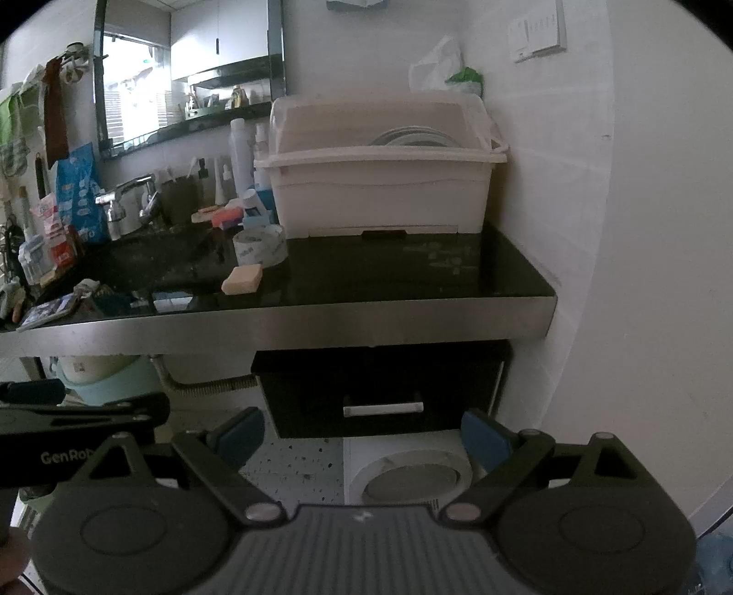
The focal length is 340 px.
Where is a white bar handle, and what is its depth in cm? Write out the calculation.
Pixel: (390, 408)
Endpoints: (343, 412), (423, 406)
Span in the image = sqrt((423 - 343)^2 + (412 - 406)^2) = 80 px
Actual span ≈ 14.2 cm
Depth = focal length * actual span / span in the image = 340 * 14.2 / 80 = 60.4 cm
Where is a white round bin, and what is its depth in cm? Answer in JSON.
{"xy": [426, 467], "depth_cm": 71.5}
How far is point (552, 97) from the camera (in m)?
0.321
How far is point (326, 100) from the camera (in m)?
0.496
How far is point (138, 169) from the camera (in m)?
0.720
